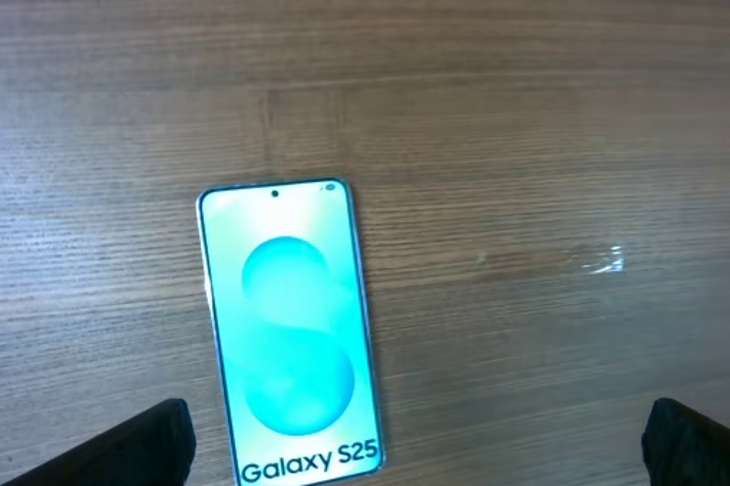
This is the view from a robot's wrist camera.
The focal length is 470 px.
Measured only along the gripper's pointing direction, how far away from the fingertips is the phone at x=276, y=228?

132 mm

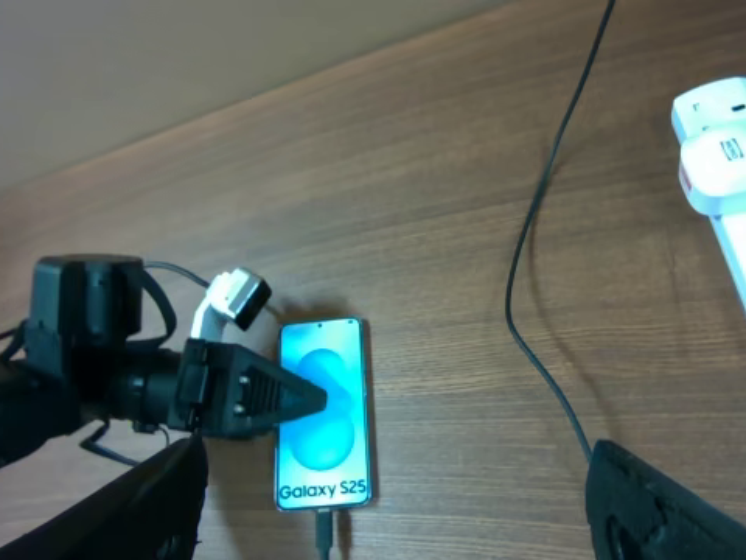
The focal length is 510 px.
Measured only along the gripper's pointing direction, how far away from the fingertips is the phone?

225 mm

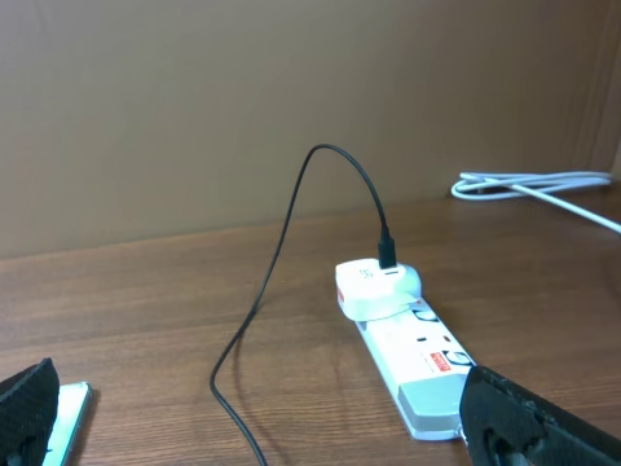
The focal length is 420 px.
Measured only along the gripper's pointing direction, how far away from the fingertips is the phone?

195 mm

